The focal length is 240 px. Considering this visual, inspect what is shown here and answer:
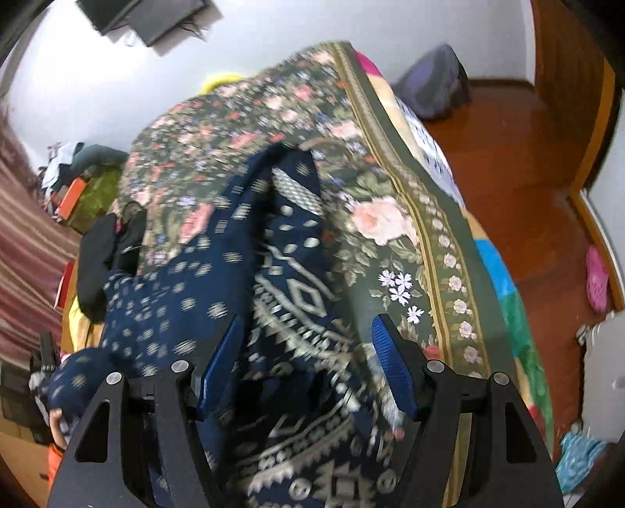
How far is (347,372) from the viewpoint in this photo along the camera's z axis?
122 mm

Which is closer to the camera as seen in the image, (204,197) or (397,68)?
(204,197)

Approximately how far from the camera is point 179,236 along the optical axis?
0.275 metres

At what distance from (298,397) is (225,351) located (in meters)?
0.064

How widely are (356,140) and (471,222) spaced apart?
250mm

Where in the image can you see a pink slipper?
(597,277)

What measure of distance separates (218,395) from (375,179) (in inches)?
9.49

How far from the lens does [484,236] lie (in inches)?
7.38

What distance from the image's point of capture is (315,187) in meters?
0.182

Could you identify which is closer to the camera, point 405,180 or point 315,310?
point 315,310

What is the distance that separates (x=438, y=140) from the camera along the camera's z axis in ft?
2.974

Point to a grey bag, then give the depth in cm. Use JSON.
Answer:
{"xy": [434, 90], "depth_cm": 83.3}

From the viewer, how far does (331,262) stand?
0.574ft

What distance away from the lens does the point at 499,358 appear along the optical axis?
115 mm

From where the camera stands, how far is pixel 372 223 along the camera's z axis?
189 millimetres

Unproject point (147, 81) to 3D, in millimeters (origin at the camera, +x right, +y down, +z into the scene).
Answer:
(-928, -1042, 892)

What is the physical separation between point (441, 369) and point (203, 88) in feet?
5.079

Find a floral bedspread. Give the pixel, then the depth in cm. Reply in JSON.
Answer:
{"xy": [390, 219], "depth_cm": 19.0}

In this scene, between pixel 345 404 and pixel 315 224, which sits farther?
pixel 315 224

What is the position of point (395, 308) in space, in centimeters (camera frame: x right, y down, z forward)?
(6.2, 3.5, 15.6)
